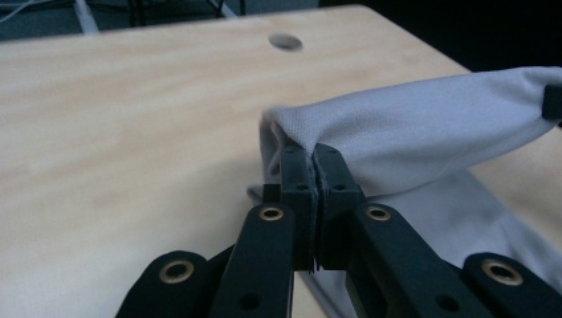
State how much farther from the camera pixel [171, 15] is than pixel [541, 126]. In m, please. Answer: 1.229
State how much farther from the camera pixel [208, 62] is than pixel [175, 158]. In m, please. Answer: 0.104
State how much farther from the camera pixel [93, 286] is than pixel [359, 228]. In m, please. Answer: 0.107
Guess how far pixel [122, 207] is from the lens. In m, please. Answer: 0.212
